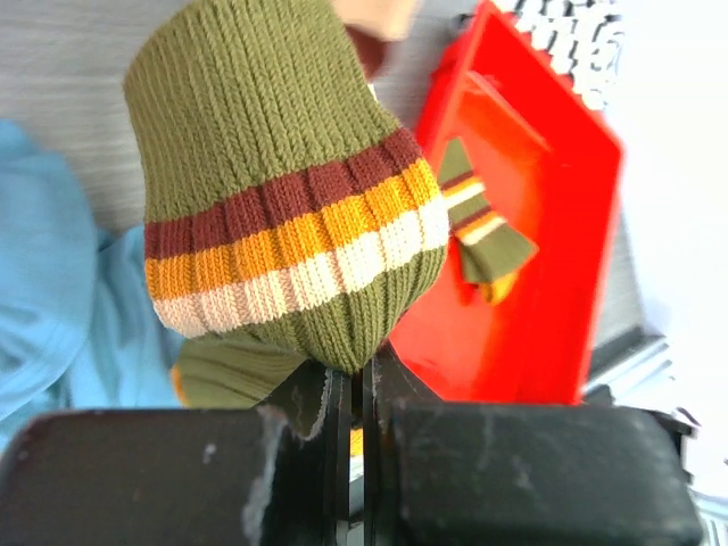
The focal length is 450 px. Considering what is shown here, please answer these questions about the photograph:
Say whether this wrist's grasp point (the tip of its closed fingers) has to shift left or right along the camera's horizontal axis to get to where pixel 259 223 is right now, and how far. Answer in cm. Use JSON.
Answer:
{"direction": "left", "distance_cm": 1.9}

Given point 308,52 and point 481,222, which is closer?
point 308,52

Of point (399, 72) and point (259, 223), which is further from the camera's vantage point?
point (399, 72)

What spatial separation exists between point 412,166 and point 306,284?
36 mm

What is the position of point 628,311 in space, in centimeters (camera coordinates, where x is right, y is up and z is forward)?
(43.0, -5.8, 72.4)

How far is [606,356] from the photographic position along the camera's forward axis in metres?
0.689

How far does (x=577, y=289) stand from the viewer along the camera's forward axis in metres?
0.553

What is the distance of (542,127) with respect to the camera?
0.602 meters

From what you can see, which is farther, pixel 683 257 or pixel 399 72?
pixel 683 257

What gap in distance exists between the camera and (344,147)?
0.099m

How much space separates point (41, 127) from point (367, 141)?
0.321 metres

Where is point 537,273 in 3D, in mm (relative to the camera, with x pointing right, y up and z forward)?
(230, 2, 596)

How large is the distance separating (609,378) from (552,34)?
50.1 centimetres

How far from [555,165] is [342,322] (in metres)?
0.630

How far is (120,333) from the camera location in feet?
0.904

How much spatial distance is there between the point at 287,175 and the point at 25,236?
234 mm

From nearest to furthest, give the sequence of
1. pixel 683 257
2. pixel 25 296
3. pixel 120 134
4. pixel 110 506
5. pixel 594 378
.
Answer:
pixel 110 506 → pixel 25 296 → pixel 120 134 → pixel 594 378 → pixel 683 257

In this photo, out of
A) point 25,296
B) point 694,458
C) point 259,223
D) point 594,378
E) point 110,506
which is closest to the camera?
point 110,506

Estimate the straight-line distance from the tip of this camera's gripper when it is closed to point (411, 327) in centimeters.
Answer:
32.4

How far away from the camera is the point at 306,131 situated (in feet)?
0.316

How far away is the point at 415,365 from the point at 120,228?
301 millimetres

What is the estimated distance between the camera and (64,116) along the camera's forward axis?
0.320 meters

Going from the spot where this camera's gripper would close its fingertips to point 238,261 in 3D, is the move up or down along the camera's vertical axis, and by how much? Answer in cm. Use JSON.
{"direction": "up", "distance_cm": 2.1}

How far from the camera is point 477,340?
52.1cm

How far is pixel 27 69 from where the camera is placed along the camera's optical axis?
12.24 inches

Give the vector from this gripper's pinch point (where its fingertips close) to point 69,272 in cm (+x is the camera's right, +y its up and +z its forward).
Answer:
(-17.1, 2.0, 11.1)

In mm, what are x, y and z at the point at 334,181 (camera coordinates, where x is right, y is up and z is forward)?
(-7, 20, 96)
